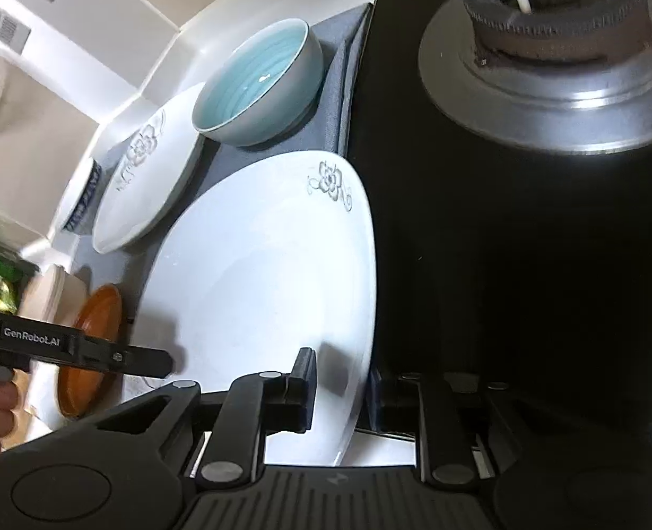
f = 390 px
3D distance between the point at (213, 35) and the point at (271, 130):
38.5 cm
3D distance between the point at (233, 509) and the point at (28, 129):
66.3 cm
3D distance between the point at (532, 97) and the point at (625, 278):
10.2 cm
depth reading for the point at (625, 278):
12.5 cm
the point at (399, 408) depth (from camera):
9.3 cm
